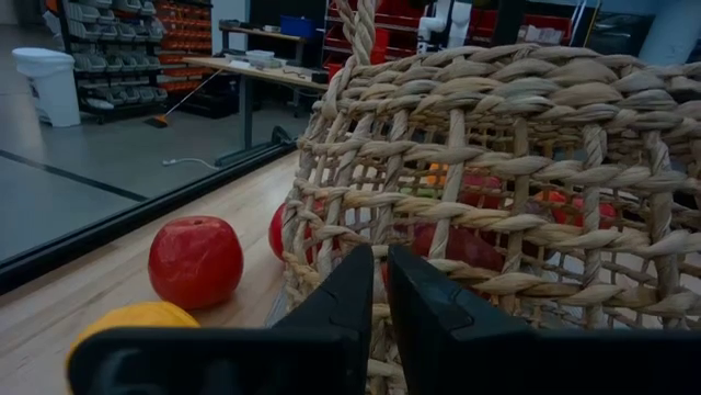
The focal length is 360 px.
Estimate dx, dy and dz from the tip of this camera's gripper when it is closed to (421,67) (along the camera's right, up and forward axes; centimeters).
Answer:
(2.1, 7.9, 5.1)

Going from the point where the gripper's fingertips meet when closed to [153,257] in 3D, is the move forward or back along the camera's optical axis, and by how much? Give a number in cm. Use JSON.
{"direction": "forward", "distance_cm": 18.8}

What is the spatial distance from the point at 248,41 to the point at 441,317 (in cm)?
375.3

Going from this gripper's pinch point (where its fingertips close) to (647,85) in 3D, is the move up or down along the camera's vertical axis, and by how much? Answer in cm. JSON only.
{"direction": "up", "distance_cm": 6.0}

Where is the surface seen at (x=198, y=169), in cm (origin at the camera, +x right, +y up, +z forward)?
(-101.8, 19.8, 232.7)

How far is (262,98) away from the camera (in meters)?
3.569

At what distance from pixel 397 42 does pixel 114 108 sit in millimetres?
2347

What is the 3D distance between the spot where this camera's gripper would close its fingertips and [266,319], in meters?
0.228

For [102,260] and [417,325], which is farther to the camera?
[102,260]

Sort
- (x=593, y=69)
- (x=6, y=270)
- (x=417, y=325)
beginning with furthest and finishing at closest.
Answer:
(x=6, y=270)
(x=593, y=69)
(x=417, y=325)

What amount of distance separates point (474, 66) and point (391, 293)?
100 mm

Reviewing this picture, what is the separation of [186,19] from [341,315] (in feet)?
12.883

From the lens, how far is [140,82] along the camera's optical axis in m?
3.067

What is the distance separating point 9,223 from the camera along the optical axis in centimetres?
157.0

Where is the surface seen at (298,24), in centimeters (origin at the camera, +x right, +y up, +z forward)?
(-49.5, 157.3, 317.9)

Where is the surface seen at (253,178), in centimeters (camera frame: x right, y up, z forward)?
(-16.0, 3.4, 56.7)

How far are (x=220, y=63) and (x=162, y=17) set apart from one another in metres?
1.371

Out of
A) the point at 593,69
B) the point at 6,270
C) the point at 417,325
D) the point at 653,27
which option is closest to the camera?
the point at 417,325

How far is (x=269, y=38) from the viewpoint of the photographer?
3.302 metres

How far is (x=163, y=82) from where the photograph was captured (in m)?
3.191

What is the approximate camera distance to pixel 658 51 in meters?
2.764

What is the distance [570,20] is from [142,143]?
313.9 centimetres

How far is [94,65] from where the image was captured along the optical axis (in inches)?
108.62

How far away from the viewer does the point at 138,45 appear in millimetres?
3016

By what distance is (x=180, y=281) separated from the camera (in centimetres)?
28.7

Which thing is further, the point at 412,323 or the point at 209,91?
the point at 209,91

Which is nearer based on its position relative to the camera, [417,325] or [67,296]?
[417,325]
